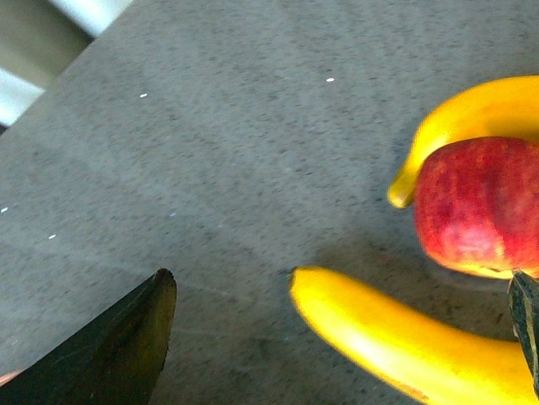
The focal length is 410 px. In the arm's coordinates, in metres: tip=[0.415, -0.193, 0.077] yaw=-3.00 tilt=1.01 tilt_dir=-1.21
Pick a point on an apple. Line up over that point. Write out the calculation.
Apple: pixel (496, 213)
Spot straight below the gripper: (387, 338)
Offset right in the picture ≈ 0.052 m
Offset up in the picture ≈ 0.043 m
Picture right, in the arm's axes = (cos(yaw), sin(yaw)) = (cos(-3.00), sin(-3.00)) = (-0.990, -0.141)
Picture up, in the arm's axes = (-sin(yaw), cos(yaw)) = (0.141, -0.990)
Move = offset right × picture right + offset up × picture up = 0.052 × (-0.990, -0.141) + 0.043 × (0.141, -0.990) = (-0.045, -0.050) m
Goal = tip + move = (0.415, -0.193) + (-0.045, -0.050) = (0.370, -0.243) m
Length of the move = √((-0.045)² + (-0.050)²) = 0.067 m
Lined up before moving (within 0.02 m)? 0.067 ≥ 0.02, so no
